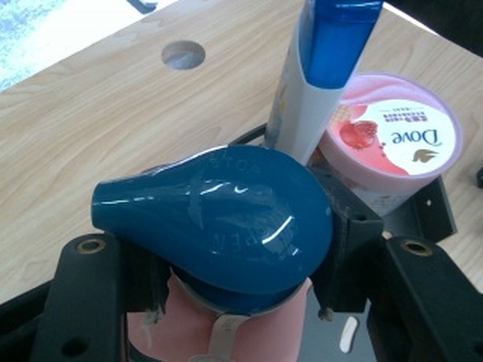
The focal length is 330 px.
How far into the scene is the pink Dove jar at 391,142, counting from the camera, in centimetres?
22.1

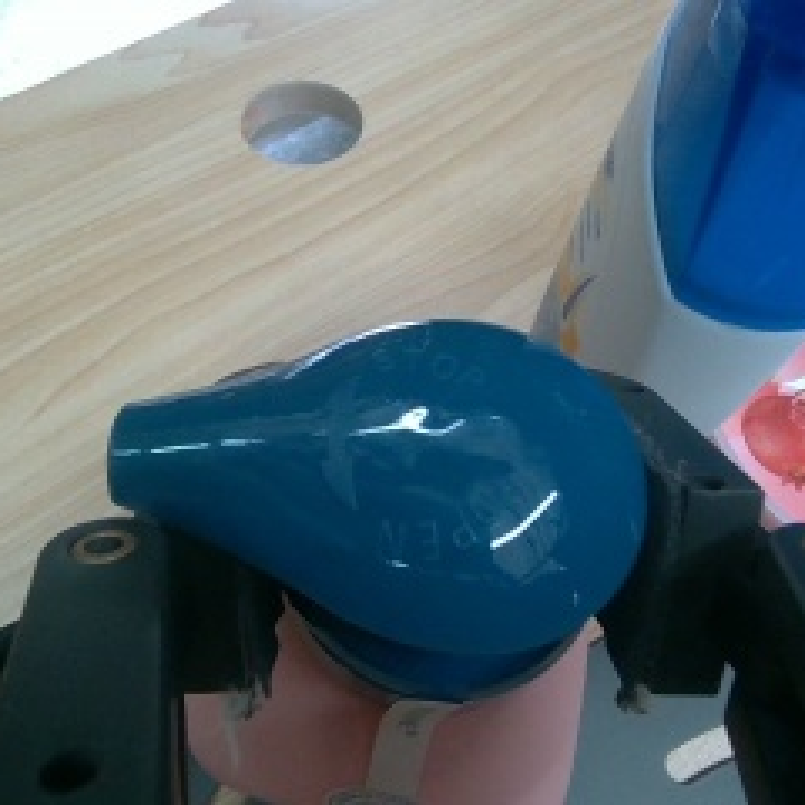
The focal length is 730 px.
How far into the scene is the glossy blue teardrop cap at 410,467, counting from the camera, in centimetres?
7.4

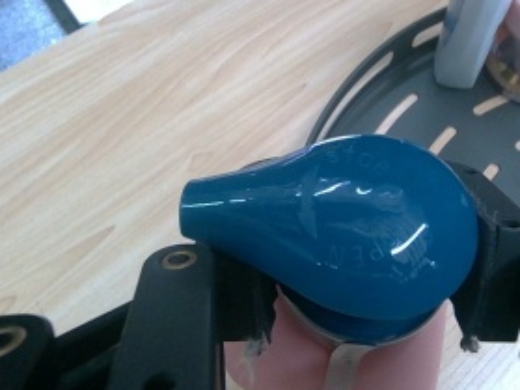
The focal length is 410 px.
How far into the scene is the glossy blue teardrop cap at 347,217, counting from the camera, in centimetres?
7.4

